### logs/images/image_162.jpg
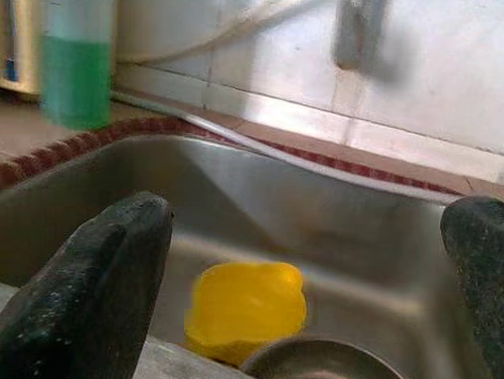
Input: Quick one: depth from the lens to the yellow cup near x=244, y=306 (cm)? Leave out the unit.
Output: 38.5
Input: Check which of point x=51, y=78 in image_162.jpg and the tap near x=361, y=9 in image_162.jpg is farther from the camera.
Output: tap near x=361, y=9 in image_162.jpg
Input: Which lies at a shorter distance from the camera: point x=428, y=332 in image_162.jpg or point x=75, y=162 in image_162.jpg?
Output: point x=75, y=162 in image_162.jpg
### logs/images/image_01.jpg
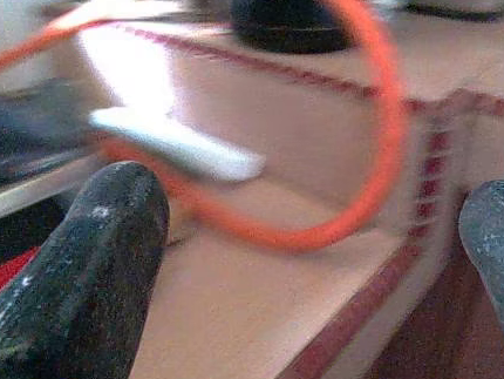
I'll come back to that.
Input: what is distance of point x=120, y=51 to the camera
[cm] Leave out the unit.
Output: 52.6
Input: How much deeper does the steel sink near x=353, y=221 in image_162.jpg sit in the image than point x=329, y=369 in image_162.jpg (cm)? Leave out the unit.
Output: 10.3
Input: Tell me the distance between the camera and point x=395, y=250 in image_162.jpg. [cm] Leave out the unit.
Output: 45.7
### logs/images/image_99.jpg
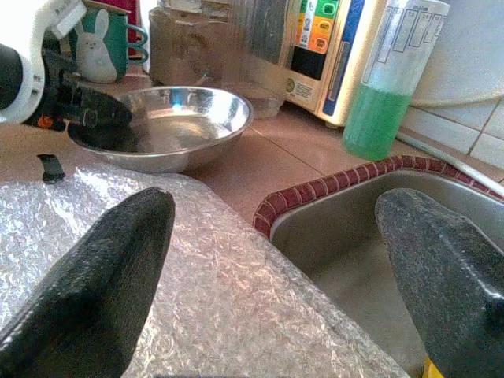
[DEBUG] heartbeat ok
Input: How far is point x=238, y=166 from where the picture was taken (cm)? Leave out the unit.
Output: 31.2
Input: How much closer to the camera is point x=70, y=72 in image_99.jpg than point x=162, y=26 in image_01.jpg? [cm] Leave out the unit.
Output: 25.7
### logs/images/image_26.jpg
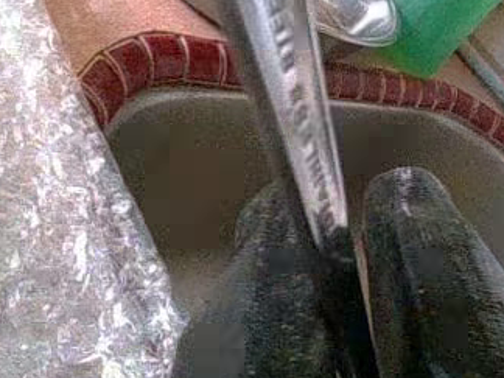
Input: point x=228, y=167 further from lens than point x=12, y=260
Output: yes
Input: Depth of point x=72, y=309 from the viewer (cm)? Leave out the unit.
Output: 11.5
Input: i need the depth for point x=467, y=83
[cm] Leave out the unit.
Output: 40.1
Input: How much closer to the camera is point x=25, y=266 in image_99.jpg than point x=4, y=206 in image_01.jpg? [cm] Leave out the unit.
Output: 8.6
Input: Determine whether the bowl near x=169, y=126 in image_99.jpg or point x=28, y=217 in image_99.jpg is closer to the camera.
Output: point x=28, y=217 in image_99.jpg
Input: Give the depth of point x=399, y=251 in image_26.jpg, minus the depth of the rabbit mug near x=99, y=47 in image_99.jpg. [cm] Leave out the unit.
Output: -36.2
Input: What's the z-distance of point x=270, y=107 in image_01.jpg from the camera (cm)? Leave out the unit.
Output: 40.2
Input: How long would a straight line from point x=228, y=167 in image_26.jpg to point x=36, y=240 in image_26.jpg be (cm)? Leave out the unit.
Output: 17.8
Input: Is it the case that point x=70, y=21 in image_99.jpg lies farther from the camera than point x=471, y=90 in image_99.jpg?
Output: no
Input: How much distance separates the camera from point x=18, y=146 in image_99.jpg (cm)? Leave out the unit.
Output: 27.8
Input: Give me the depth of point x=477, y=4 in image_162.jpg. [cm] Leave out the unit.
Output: 43.8
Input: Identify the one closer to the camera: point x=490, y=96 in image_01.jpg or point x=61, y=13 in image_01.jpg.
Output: point x=490, y=96 in image_01.jpg
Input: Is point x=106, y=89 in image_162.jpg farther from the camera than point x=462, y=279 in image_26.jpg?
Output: yes
